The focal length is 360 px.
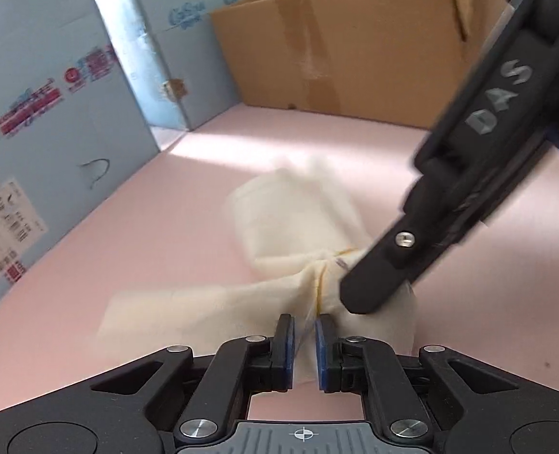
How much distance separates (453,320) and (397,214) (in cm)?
9.1

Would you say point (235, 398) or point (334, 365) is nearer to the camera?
point (235, 398)

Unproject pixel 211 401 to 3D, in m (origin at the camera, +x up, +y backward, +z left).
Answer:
(-0.037, -0.069, 0.015)

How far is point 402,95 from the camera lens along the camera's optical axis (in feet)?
0.96

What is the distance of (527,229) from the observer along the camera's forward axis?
7.40 inches

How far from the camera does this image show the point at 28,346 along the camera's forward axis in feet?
0.78

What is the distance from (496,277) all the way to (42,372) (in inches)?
12.37

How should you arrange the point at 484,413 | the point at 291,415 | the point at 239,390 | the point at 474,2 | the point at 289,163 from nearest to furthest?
the point at 484,413
the point at 239,390
the point at 291,415
the point at 474,2
the point at 289,163

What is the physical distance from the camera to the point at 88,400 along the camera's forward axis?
64 mm

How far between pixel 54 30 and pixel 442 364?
1.373 ft

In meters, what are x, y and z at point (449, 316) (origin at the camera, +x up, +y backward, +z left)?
(-0.045, -0.166, -0.086)

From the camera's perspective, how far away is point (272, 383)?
0.10 meters

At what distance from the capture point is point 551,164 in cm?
22.3

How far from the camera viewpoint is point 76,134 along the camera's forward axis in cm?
33.8

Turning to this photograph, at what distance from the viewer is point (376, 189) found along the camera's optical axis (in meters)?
0.26

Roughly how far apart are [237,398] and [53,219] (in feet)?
1.18

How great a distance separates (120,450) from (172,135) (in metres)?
0.47

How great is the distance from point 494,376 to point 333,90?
0.33 meters

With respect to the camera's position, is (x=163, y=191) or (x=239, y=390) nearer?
(x=239, y=390)

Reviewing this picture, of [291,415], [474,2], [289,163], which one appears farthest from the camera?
[289,163]

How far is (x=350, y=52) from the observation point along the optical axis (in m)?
0.30

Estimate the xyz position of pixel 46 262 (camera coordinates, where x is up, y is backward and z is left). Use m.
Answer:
(-0.035, -0.326, 0.251)

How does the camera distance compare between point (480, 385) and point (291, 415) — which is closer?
point (480, 385)
